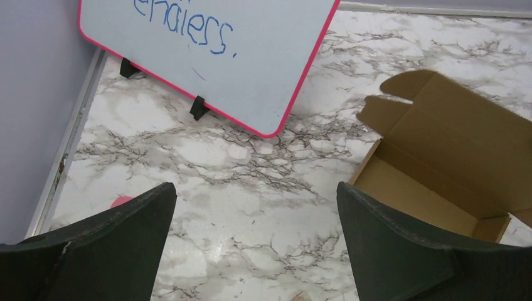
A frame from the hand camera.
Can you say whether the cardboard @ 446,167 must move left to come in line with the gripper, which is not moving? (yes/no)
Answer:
Yes.
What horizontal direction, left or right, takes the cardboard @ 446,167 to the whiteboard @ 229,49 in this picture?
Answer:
Left.
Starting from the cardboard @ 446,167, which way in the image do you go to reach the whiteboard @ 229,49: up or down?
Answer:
Up.
